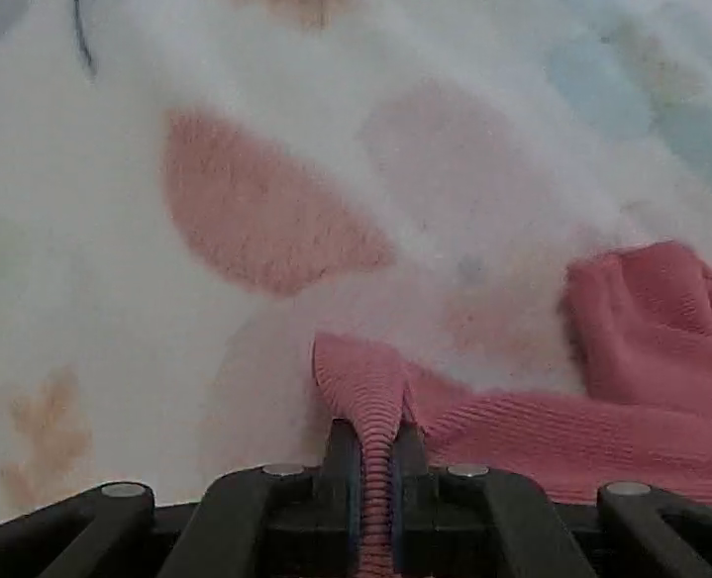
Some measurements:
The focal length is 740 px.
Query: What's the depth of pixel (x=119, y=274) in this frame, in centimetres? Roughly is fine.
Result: Approximately 22 cm
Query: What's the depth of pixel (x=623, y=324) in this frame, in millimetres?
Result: Approximately 227 mm
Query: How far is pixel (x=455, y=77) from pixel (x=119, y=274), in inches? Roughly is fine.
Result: Approximately 6 in
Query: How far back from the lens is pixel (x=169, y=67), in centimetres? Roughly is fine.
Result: Approximately 26 cm
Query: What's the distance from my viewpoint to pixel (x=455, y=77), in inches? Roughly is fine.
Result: Approximately 11 in
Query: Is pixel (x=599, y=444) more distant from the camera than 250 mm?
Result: No
